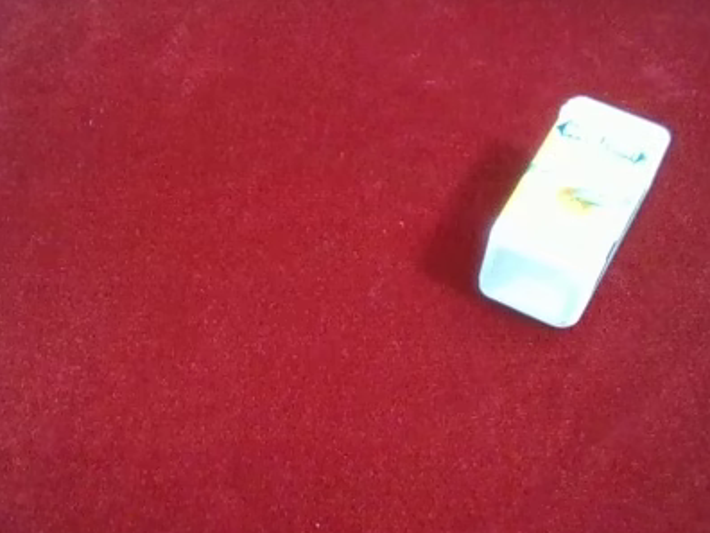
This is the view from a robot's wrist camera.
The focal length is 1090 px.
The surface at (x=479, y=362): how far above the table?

0.0 inches

